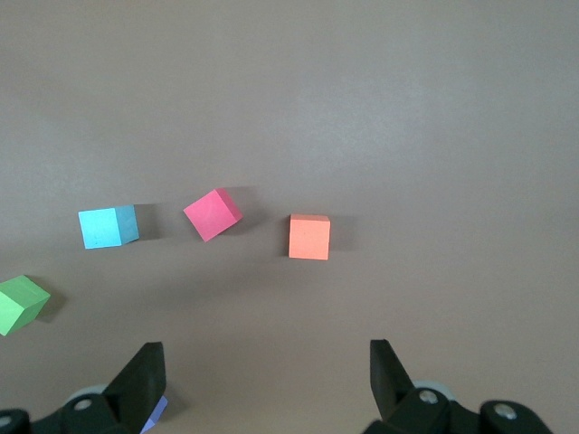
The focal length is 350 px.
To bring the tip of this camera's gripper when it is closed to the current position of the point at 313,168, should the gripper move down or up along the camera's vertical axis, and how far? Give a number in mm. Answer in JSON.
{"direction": "up", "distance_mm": 140}

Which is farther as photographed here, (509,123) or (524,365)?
(524,365)

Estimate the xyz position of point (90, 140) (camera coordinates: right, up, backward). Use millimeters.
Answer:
(-330, 128, -571)

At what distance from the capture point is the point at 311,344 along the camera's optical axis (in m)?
0.61

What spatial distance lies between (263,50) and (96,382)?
0.65 meters

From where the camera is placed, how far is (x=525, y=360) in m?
0.60

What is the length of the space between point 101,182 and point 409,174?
0.51 metres

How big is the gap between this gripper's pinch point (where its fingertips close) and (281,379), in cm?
51.2

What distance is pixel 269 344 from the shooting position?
0.61m

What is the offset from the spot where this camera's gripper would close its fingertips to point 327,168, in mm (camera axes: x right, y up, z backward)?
(68, 140, -402)

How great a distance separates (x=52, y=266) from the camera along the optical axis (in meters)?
0.60

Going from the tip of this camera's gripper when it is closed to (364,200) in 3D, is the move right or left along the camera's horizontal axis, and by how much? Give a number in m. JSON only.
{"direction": "right", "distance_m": 0.129}

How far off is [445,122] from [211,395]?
2.027 ft

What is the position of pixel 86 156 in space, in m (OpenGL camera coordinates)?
(-0.340, 0.102, -0.575)

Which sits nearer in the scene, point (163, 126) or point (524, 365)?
point (163, 126)

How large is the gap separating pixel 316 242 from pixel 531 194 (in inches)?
14.24

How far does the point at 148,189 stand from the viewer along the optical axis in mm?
580

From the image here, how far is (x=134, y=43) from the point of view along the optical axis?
1.795ft

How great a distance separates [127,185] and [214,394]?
401mm

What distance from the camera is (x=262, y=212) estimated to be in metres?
0.58

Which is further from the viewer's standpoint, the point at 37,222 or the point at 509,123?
the point at 37,222

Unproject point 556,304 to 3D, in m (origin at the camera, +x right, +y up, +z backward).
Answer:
(0.449, -0.145, -0.586)

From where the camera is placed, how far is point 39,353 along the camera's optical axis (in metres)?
0.63

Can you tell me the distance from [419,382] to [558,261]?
0.31m

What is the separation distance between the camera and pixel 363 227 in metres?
0.58
